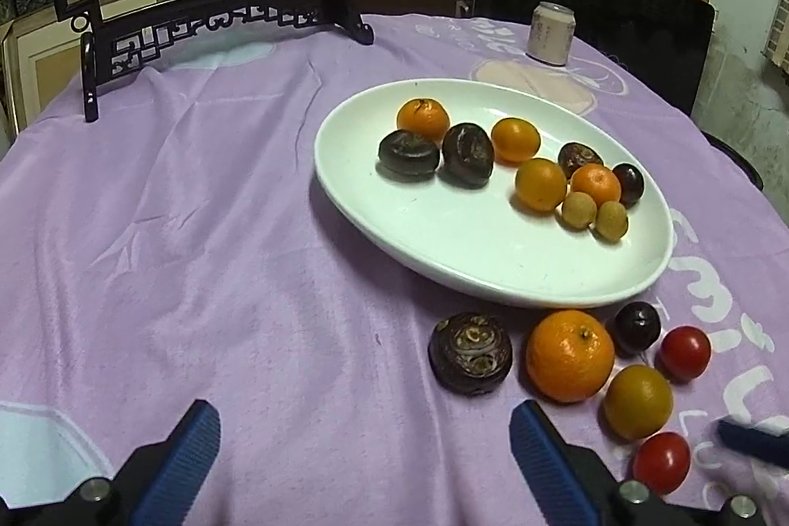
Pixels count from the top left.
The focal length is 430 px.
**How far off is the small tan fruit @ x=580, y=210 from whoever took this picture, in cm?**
approx. 24.9cm

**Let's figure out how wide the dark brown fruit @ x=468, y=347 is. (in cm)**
approx. 3.9cm

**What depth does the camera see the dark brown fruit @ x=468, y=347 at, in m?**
approx. 0.185m

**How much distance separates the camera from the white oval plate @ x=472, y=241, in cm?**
approx. 24.9cm

